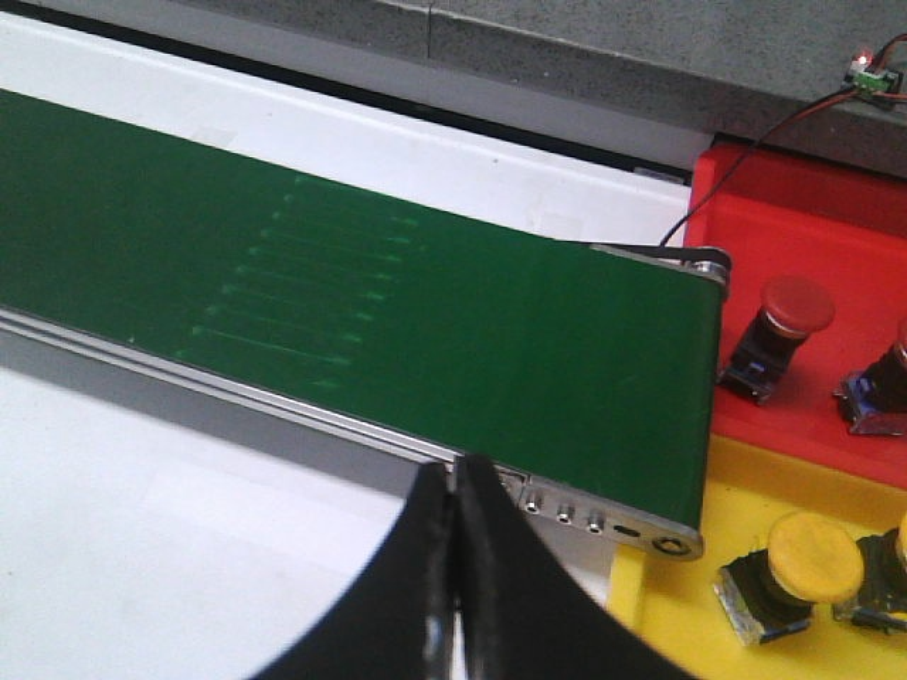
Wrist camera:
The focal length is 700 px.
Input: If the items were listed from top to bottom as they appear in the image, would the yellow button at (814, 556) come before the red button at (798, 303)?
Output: no
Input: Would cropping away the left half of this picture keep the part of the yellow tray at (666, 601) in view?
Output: yes
